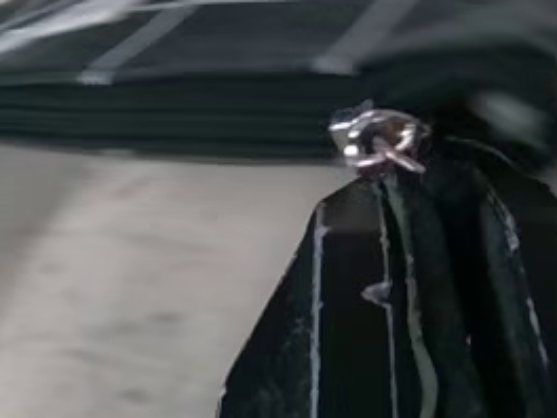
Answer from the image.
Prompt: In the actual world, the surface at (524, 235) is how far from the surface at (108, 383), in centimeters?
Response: 15.6

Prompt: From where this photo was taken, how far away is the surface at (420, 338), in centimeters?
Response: 6.6

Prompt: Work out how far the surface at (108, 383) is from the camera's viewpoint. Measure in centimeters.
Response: 21.1

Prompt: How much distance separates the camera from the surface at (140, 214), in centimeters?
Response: 22.4

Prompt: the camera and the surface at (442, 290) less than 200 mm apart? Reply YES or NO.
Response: YES.

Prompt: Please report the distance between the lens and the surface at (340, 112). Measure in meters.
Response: 0.099

